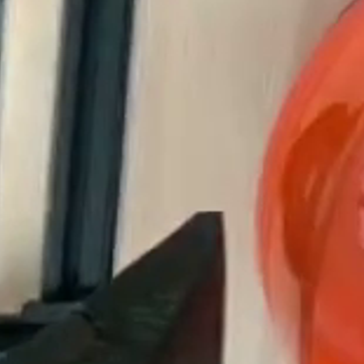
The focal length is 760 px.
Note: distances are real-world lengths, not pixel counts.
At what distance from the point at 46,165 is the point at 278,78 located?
96mm

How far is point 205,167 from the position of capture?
192mm

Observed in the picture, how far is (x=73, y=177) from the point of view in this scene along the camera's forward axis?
24.1cm

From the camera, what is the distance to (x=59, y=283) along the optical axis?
0.823ft

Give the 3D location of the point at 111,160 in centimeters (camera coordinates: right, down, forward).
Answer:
(-2.0, -0.7, 23.2)

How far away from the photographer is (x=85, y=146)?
23.6 centimetres

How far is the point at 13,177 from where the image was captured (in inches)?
10.09

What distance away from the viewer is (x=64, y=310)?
24.4 centimetres

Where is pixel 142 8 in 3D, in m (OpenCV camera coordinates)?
(-0.009, -0.042, 0.185)

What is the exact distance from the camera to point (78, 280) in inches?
9.78

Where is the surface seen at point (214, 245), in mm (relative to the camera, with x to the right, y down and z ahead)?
(4, 8, 94)

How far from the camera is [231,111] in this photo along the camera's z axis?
18.5 cm

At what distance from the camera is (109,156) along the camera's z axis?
0.760 ft
